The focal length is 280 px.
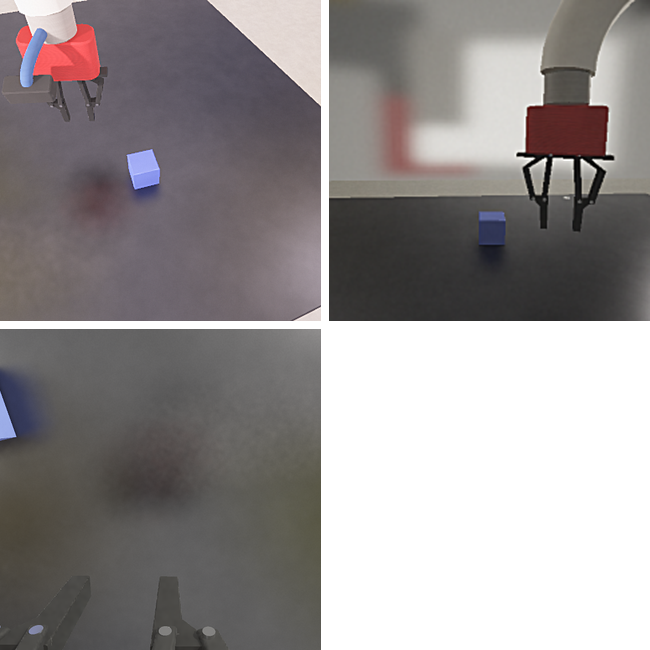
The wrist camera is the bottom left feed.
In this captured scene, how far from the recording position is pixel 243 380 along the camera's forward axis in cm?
17.4

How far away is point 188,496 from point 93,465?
70mm

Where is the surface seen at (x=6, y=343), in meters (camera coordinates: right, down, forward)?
(-0.096, -0.091, 0.179)

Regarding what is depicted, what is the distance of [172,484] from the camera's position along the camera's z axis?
7.63 inches

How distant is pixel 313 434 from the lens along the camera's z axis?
0.588 feet

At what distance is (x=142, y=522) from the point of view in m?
0.202

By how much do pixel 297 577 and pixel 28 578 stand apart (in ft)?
0.679

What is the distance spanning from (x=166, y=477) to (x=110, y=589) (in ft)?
0.327

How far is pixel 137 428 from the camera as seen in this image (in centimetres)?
18.6

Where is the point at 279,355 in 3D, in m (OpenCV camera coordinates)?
(0.075, -0.084, 0.169)

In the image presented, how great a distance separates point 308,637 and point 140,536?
0.527 feet

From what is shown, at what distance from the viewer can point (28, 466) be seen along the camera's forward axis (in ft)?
0.647

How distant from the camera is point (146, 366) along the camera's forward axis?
0.176 meters

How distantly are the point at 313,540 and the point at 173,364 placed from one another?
0.520ft

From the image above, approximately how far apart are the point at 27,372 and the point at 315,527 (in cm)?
22.4

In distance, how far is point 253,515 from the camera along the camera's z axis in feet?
0.642

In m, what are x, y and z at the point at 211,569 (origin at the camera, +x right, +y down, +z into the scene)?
(0.039, 0.061, 0.208)

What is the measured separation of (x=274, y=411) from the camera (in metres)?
0.178
